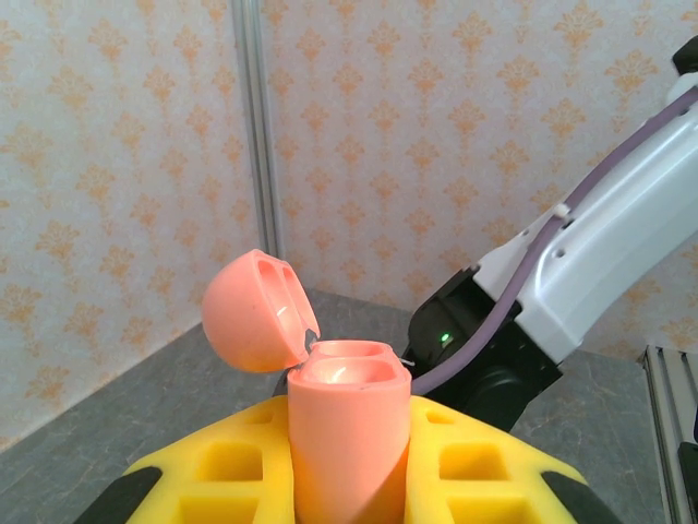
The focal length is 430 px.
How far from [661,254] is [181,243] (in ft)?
2.31

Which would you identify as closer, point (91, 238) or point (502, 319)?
point (502, 319)

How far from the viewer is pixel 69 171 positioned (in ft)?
1.89

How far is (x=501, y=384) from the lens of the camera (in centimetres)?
22.2

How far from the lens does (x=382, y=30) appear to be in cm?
69.6

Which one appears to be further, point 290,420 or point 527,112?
point 527,112

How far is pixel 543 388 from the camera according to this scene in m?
0.24

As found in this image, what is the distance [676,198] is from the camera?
21.9 cm

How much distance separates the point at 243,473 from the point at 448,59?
715 mm

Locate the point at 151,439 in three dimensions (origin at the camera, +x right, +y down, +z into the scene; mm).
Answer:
(-242, 222, 536)

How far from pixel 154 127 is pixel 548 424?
2.330 feet

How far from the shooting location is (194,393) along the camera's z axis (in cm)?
61.3

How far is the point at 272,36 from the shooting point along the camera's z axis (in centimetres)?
79.0

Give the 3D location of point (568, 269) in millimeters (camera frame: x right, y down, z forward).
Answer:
(119, 3, 225)

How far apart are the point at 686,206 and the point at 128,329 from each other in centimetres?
72.2

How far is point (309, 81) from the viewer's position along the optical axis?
790 mm

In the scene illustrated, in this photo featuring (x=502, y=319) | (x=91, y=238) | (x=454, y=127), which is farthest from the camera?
(x=454, y=127)

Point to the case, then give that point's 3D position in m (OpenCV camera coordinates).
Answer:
(349,431), at (0.001, 0.025, 0.063)
